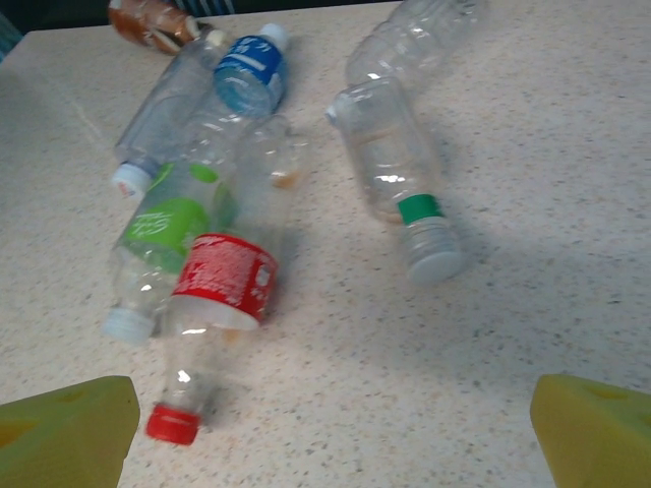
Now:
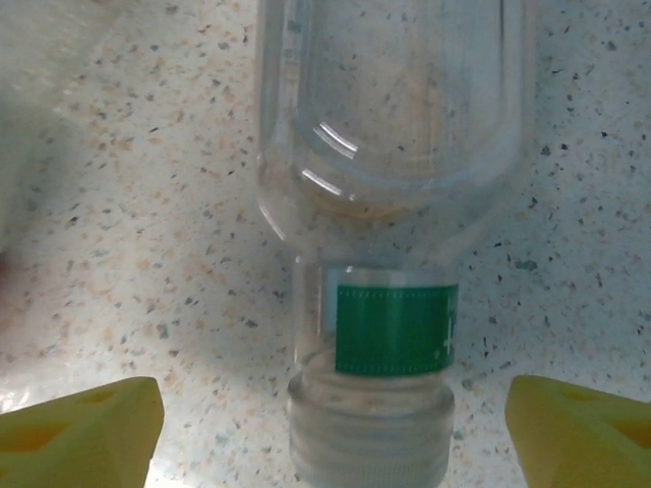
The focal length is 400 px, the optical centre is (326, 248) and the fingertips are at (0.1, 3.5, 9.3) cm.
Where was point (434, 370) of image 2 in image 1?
[438, 215]
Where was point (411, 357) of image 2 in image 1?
[427, 211]
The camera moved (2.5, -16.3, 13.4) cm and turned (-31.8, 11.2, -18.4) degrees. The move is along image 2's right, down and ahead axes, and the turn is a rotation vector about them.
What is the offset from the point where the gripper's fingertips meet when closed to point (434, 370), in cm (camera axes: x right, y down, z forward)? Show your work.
In image 1: (438, 215)
Lens distortion: small
Corrected for the turn = (438, 215) rotated by (31.8, -11.2, 18.4) degrees = (416, -2)
Shift in y = -2 − 370 = -372 px
Pixels from centre = -2 − 248 = -250 px
Depth = (focal length × move down − pixels from centre × move ahead) ÷ shift = (400 × (-16.3) − (-250) × 13.4) ÷ (-372) = (-6520 − (-3350)) ÷ (-372) = -3170 ÷ (-372) = 8.5 cm
Right of the camera = (x − centre x) × depth ÷ focal length = (434 − 326) × 8.5 ÷ 400 = 2.3 cm
Down from the camera = (y − centre y) × depth ÷ focal length = (370 − 248) × 8.5 ÷ 400 = 2.6 cm
From the fingertips = (right, down, depth) − fingertips = (2.3, 2.6, 8.5) − (0.1, 3.5, 9.3) = (2.2, -0.9, -0.8) cm
Between the fingers? maybe
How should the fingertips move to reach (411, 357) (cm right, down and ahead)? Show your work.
In image 1: (427, 211)
Lens distortion: small
Corrected for the turn = (427, 211) rotated by (31.8, -11.2, 18.4) degrees = (407, -12)
Shift in y = -12 − 357 = -369 px
Pixels from centre = -12 − 248 = -260 px
Depth = (focal length × move down − pixels from centre × move ahead) ÷ shift = (400 × (-16.3) − (-260) × 13.4) ÷ (-369) = (-6520 − (-3484)) ÷ (-369) = -3036 ÷ (-369) = 8.2 cm
Right of the camera = (x − centre x) × depth ÷ focal length = (411 − 326) × 8.2 ÷ 400 = 1.7 cm
Down from the camera = (y − centre y) × depth ÷ focal length = (357 − 248) × 8.2 ÷ 400 = 2.2 cm
From the fingertips = (right, down, depth) − fingertips = (1.7, 2.2, 8.2) − (0.1, 3.5, 9.3) = (1.6, -1.3, -1.1) cm
Between the fingers? maybe
